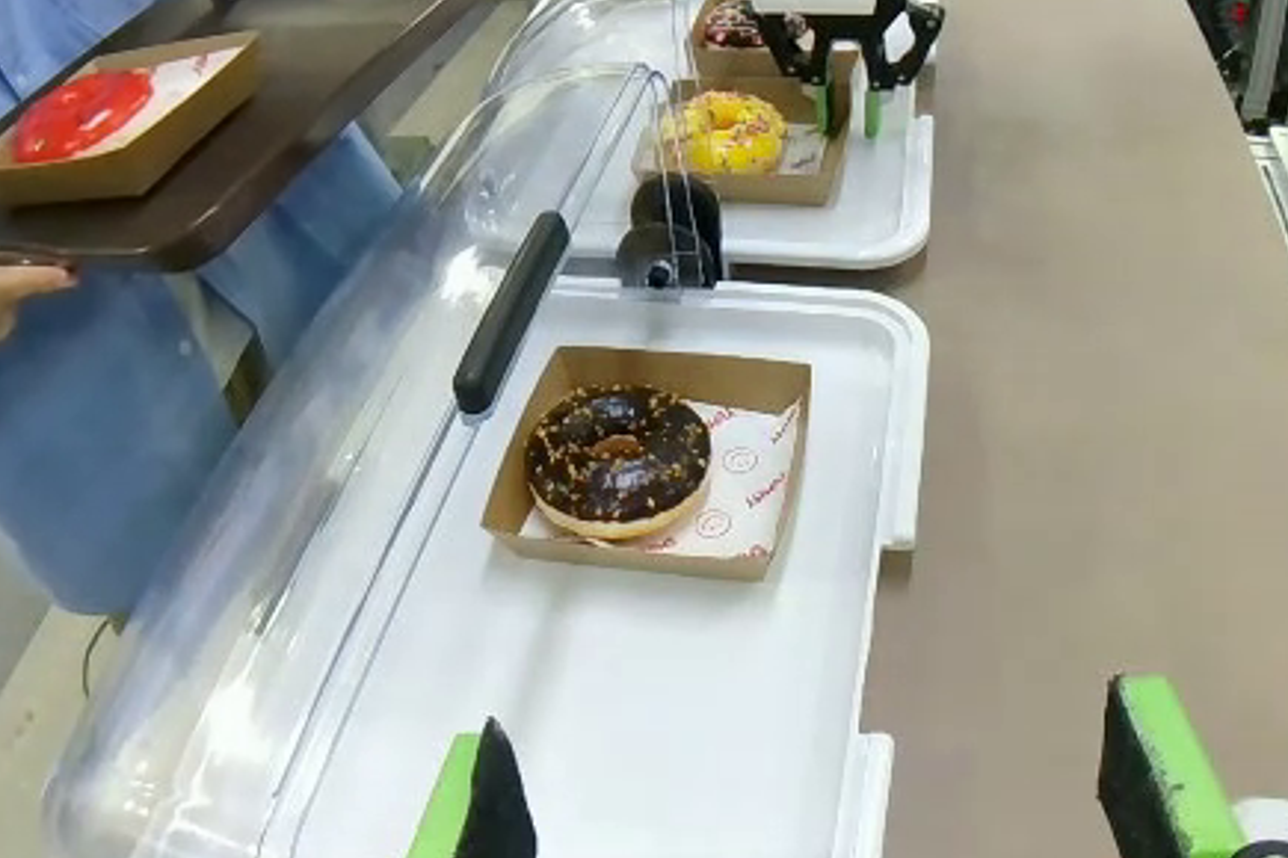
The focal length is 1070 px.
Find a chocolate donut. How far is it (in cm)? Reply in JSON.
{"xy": [620, 451], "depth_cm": 54.3}
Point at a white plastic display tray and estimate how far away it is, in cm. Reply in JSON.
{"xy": [679, 711], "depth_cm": 45.4}
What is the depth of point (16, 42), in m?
0.489
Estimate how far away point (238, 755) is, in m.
0.433
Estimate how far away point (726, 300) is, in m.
0.638
